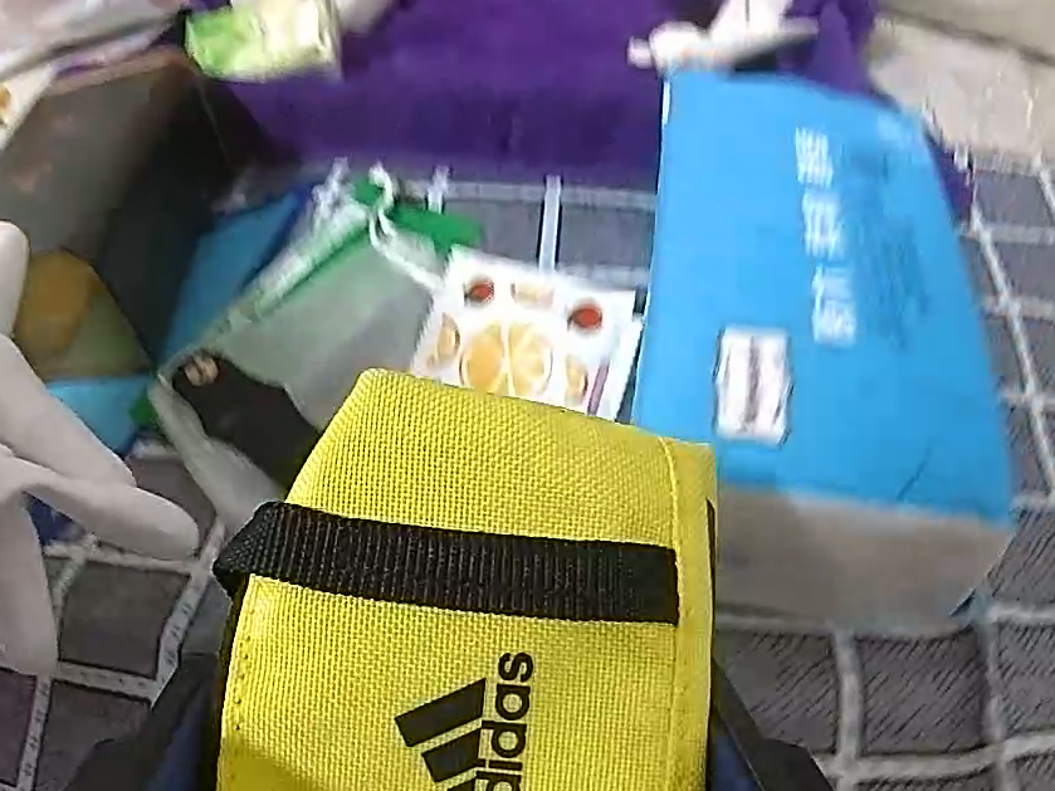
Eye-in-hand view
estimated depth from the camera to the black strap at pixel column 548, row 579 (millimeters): 101
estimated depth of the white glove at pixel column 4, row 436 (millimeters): 160
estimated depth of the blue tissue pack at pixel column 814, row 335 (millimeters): 153
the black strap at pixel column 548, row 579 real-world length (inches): 2.5
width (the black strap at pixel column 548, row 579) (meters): 0.010
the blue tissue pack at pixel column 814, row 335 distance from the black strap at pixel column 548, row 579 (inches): 3.7
